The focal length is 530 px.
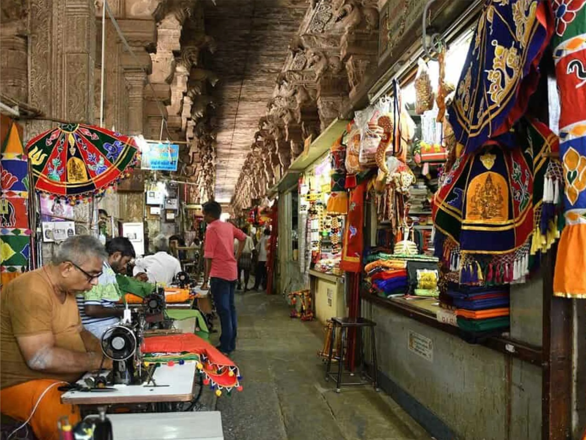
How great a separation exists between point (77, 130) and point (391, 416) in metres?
3.86

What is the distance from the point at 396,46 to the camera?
460cm

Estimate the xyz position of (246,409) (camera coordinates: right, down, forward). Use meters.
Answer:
(-0.45, 1.82, 5.11)

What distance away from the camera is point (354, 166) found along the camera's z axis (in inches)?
230

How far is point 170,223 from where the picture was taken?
47.6 feet

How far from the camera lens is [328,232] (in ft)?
32.6

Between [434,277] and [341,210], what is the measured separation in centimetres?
166

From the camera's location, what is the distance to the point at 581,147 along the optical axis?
2.28 metres

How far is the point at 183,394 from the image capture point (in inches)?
103

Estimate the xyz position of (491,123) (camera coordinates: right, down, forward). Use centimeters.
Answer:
(105, -51, 282)

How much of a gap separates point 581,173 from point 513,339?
48.8 inches

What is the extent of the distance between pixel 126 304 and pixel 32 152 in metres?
1.75

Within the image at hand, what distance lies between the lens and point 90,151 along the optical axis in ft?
15.7

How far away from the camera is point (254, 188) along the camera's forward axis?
2789 cm

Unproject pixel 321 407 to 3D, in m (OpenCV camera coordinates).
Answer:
(0.27, 1.81, 5.13)

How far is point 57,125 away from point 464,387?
168 inches

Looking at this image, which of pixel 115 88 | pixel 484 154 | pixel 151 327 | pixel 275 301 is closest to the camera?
pixel 484 154

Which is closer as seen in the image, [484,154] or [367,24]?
[484,154]

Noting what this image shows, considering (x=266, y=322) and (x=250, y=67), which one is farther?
(x=250, y=67)

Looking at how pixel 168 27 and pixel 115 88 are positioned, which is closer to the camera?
pixel 115 88

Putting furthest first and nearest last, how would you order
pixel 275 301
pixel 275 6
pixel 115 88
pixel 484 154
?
pixel 275 301, pixel 275 6, pixel 115 88, pixel 484 154

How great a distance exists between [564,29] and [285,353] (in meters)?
5.91

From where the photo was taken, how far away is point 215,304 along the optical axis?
7262 millimetres
